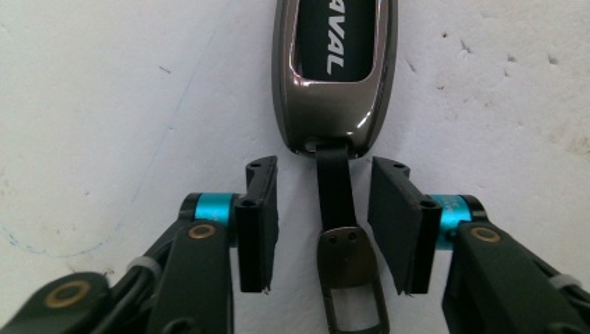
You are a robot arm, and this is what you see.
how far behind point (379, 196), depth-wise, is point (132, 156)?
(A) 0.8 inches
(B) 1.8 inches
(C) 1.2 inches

C

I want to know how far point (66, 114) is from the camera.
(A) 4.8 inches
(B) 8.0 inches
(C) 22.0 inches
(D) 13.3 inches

A

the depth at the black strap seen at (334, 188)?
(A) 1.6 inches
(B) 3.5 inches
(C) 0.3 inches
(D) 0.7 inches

B

